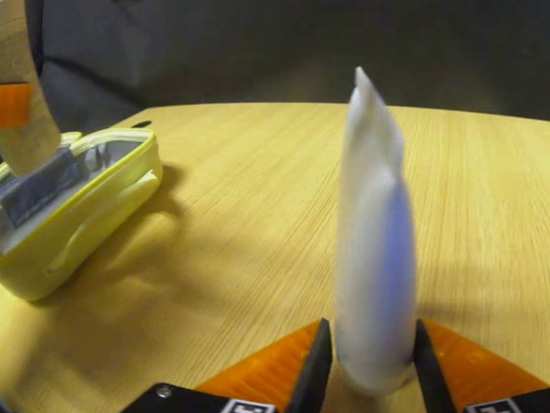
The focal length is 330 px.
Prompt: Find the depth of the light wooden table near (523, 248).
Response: ~20.1cm

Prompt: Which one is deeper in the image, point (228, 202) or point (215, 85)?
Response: point (215, 85)

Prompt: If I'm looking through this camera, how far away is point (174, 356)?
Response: ~19.5cm

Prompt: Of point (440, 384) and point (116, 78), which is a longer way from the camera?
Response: point (116, 78)

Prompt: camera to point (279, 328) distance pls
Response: ~20.0cm

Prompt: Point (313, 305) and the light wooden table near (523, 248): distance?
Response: ~17.8cm

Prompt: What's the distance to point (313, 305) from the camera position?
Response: ~21.1cm

